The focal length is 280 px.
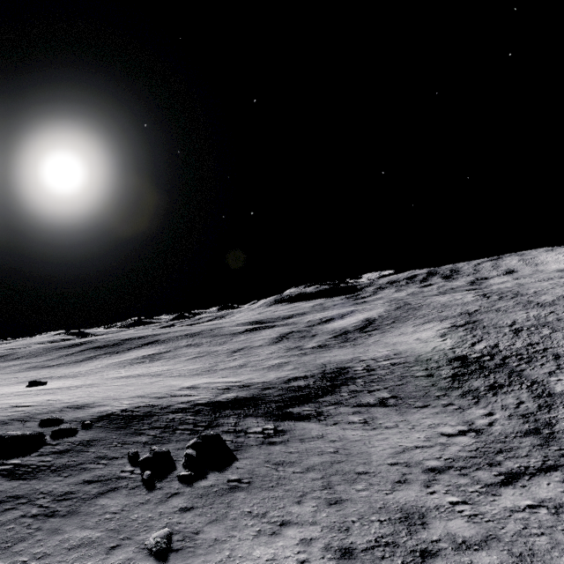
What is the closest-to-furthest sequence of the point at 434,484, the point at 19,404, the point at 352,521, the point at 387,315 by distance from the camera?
the point at 352,521 → the point at 434,484 → the point at 19,404 → the point at 387,315

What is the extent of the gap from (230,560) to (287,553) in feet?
5.22

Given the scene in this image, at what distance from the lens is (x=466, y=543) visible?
849 centimetres

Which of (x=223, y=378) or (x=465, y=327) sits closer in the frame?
(x=223, y=378)

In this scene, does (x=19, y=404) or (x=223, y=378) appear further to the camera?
(x=223, y=378)

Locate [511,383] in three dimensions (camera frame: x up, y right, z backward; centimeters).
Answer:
(-832, 1876, -2305)

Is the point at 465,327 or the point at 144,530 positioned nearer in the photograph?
the point at 144,530

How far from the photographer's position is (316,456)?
14.2 meters

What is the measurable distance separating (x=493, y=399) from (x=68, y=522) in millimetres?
25311

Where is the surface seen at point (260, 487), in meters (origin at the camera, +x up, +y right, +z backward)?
(-8.23, -0.86, -11.27)

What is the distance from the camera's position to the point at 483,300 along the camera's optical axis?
62156mm

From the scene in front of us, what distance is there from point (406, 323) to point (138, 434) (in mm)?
51829

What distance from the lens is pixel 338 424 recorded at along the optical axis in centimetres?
1852

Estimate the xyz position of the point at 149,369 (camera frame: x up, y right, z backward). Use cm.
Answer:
(-1348, -2039, -4334)

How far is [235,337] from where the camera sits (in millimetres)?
73500

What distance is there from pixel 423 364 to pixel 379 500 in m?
23.2

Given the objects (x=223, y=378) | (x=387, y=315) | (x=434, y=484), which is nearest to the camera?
(x=434, y=484)

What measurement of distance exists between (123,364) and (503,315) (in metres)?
68.6

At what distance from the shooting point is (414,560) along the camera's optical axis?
7855 mm

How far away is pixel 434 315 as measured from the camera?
191 ft

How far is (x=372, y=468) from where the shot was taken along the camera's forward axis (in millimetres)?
13148

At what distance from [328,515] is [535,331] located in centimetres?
4005

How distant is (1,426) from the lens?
15141mm
